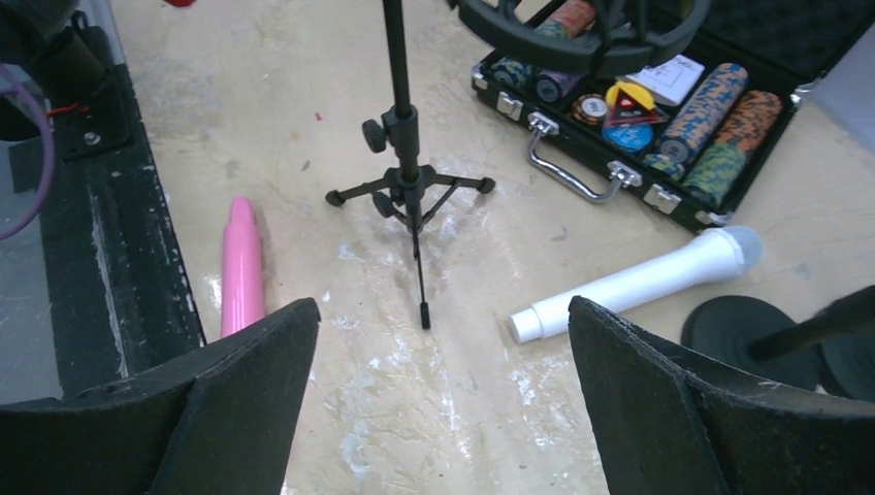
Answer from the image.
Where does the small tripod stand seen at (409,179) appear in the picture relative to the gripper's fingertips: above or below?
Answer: In the picture, the small tripod stand seen at (409,179) is above the gripper's fingertips.
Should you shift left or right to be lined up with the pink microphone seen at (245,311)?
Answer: Confirmed: left.
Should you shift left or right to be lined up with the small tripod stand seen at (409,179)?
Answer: Confirmed: left.
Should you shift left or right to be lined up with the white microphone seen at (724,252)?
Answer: Confirmed: right.
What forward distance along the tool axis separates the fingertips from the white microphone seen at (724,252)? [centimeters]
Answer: 18.0 centimeters more.
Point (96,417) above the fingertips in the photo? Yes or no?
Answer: No.
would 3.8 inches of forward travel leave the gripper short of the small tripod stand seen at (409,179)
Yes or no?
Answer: Yes
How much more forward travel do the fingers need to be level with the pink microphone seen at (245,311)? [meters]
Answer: That'd be 0.134 meters.
